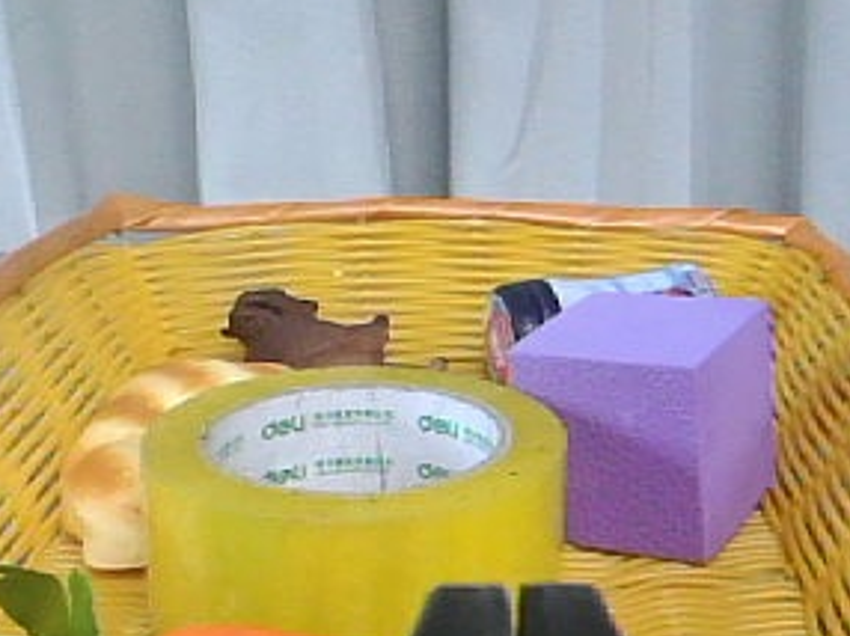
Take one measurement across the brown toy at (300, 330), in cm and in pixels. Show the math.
Actual size ≈ 5.5 cm
Edges: (228, 320), (384, 342)
Size in pixels = √((384 - 228)² + (342 - 320)²) = 158 px
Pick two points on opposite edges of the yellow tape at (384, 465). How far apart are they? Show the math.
Actual size ≈ 9.9 cm
Edges: (150, 511), (563, 511)
Size in pixels = 563 - 150 = 413 px
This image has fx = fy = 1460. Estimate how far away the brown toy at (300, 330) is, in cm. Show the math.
Depth = focal length × actual size / size in pixels = 1460 × 5.5 / 158 = 50.8 cm
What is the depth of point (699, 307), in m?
0.428
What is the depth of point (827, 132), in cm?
71.8
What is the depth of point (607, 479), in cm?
40.8
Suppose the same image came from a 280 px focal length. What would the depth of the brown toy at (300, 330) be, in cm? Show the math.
Depth = focal length × actual size / size in pixels = 280 × 5.5 / 158 = 9.7 cm
